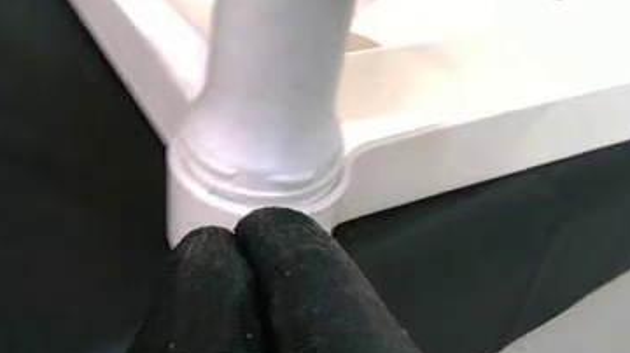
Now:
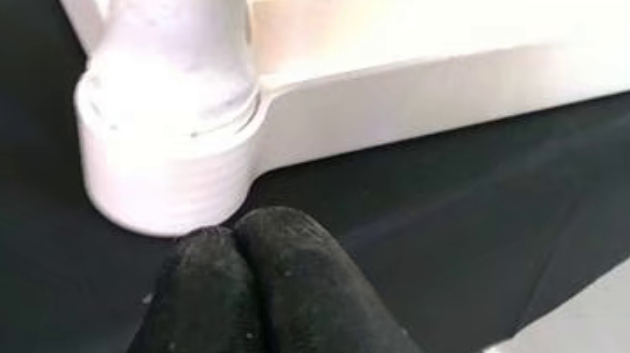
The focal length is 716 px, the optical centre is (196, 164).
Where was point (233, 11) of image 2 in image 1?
moved
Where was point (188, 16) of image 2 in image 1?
moved
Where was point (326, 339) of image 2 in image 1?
on the gripper
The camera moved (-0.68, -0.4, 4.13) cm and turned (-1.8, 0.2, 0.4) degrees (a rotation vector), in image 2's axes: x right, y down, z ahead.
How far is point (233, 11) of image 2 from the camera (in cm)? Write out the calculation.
Same point in image 1: it moved, so can't triangulate
Depth by eye ≈ 18.6 cm
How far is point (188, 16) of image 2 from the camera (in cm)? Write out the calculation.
Same point in image 1: it moved, so can't triangulate
Depth by eye ≈ 17.9 cm
